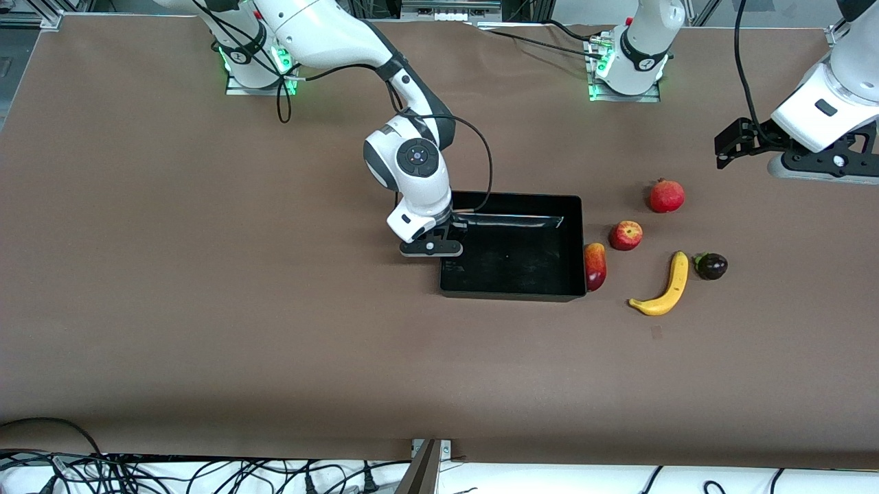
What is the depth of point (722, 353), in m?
1.03
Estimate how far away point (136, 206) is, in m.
1.15
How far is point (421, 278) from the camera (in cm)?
108.7
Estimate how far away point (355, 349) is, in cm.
103.0
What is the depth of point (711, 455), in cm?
96.2
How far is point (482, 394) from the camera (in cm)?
100.2
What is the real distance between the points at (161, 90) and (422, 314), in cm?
98.0
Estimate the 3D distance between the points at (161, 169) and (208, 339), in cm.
48.5
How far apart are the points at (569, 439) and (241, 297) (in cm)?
81.8
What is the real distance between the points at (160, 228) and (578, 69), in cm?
120.6
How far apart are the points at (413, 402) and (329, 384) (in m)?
0.19
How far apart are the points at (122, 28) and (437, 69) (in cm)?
94.2
